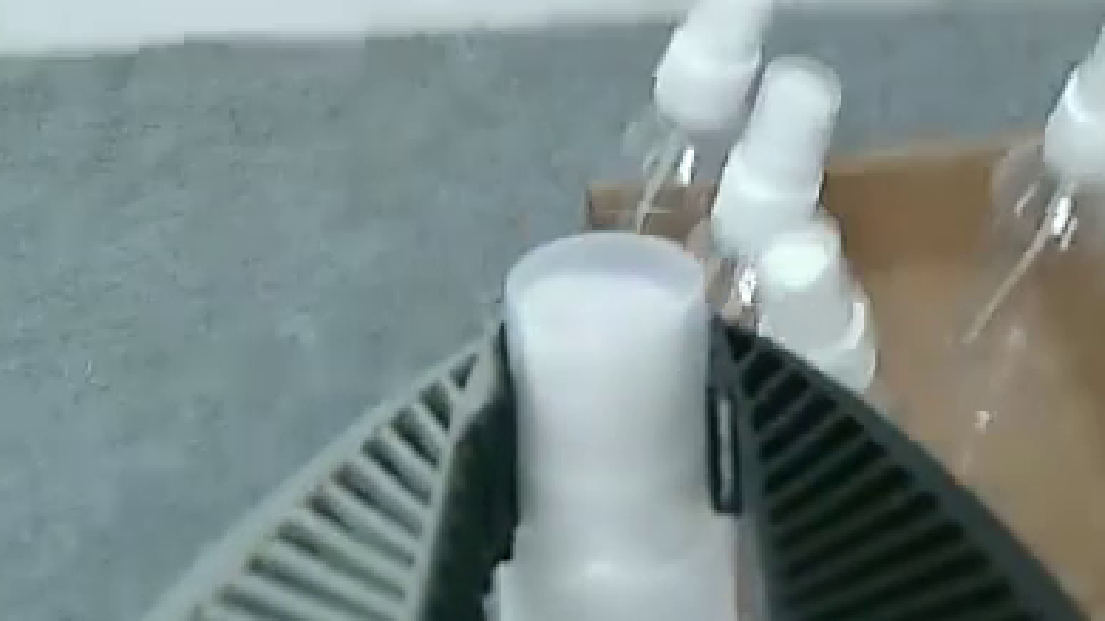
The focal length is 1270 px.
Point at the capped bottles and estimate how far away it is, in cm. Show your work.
Pixel: (774, 168)
Endpoints: (725, 170), (816, 209)
Apparent size = √((816 − 725)² + (209 − 170)²) = 99 px
True size ≈ 2.3 cm
Depth = focal length × true size / apparent size = 1270 × 2.3 / 99 = 29.5 cm
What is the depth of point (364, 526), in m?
0.098
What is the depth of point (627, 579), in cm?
12.6
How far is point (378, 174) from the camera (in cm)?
48.1
